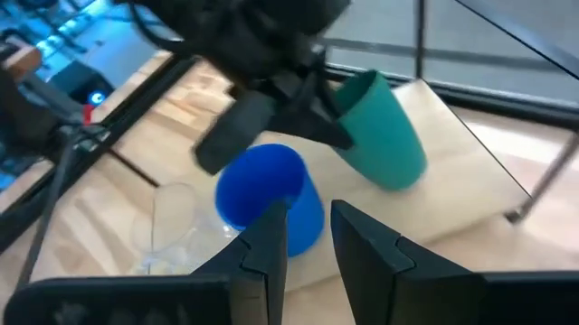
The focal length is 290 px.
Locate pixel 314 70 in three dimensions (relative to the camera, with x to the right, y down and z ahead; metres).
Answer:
(0.019, -0.068, 0.220)

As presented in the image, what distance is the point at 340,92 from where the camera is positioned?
0.300 meters

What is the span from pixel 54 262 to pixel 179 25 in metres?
0.488

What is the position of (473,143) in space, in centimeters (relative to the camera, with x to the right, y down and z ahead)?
(20.0, -2.0, 31.6)

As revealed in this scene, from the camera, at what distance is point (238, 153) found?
167mm

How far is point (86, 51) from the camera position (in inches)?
131.55

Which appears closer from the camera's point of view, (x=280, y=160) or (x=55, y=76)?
(x=280, y=160)

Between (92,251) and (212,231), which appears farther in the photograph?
(92,251)

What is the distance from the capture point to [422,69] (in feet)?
1.247

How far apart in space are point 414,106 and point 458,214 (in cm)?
14.9

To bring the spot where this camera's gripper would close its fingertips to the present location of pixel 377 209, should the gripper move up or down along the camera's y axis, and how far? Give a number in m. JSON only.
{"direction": "down", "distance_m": 0.033}

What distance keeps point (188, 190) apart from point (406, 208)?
0.281 meters

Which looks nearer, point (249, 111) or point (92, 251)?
point (249, 111)

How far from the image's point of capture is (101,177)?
0.565 m

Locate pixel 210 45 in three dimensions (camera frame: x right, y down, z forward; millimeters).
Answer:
(-52, -77, 196)

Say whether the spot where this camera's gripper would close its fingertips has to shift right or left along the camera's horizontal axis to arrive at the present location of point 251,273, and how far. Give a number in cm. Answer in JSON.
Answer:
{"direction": "left", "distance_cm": 1.8}

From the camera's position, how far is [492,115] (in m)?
0.373

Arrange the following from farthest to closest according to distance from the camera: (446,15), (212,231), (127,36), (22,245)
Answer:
(127,36) → (446,15) → (22,245) → (212,231)

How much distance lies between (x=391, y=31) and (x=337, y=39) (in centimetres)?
34.8

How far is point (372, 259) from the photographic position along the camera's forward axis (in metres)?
0.072

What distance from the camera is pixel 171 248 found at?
36.1cm

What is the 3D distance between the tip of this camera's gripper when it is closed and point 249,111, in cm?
7.3

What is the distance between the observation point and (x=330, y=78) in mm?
511

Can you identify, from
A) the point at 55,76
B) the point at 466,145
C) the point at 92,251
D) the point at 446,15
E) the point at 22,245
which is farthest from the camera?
the point at 55,76

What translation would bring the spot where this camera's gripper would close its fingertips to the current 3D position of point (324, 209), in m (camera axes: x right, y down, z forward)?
(0.028, 0.034, 0.210)

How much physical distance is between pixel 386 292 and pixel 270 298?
0.026 metres

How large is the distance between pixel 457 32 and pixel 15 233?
200.3 centimetres
